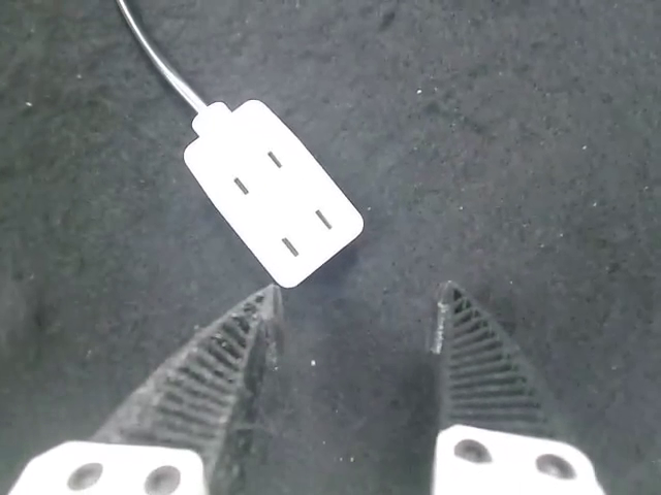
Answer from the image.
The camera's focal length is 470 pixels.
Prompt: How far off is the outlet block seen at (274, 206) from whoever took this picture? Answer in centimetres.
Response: Close to 12.9 cm.

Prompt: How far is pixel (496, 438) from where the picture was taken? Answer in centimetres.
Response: Somewhere near 7.8 cm.

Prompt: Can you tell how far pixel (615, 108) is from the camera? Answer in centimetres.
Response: The depth is 15.8 cm.

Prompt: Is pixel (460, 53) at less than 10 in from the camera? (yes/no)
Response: yes

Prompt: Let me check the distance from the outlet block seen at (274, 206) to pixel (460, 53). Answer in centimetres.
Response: 8.1 cm

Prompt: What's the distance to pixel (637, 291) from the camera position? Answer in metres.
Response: The camera is 0.158 m from pixel (637, 291).

